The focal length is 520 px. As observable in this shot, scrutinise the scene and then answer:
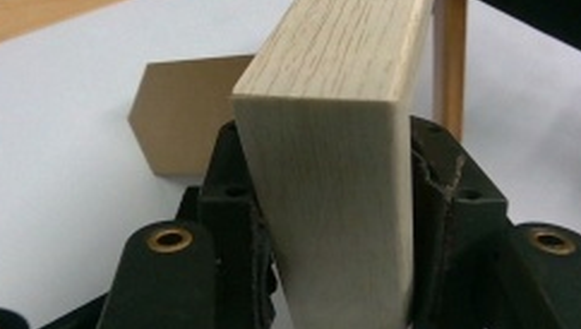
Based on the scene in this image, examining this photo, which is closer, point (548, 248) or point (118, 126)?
point (548, 248)

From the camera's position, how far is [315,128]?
67 millimetres

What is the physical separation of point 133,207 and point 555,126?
31.8cm

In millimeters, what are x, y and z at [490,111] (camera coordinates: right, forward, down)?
(152, 395, -40)

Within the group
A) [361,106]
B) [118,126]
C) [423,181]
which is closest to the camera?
[361,106]

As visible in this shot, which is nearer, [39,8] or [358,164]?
[358,164]

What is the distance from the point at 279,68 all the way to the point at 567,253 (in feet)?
0.150

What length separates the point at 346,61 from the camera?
0.070m

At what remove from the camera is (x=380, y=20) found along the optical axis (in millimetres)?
77

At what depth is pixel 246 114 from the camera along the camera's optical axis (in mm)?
68

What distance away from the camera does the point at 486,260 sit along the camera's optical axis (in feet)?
0.262

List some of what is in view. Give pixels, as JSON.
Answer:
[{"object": "brown back stand", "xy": [186, 111]}]

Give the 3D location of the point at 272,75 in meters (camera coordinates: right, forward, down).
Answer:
(-0.002, 0.069, -0.012)

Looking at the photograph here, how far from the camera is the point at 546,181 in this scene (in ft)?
1.152

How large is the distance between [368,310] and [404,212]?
0.074ft

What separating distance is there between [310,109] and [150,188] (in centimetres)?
22.9

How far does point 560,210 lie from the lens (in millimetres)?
335

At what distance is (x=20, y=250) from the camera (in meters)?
0.238
